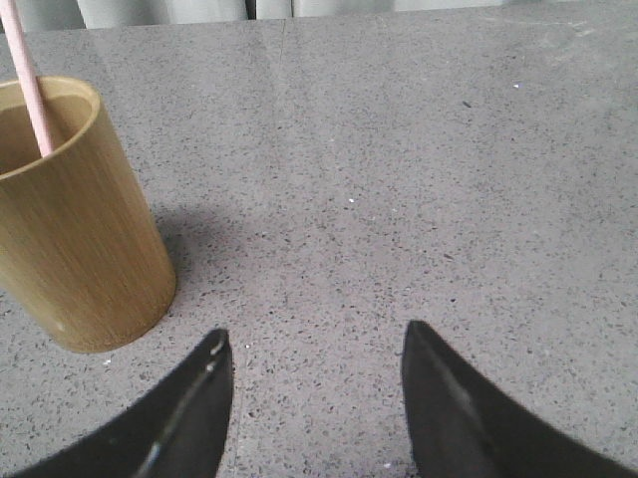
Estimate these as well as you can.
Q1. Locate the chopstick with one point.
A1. [27, 84]

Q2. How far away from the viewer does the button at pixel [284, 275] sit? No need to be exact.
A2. I don't see any button in this image.

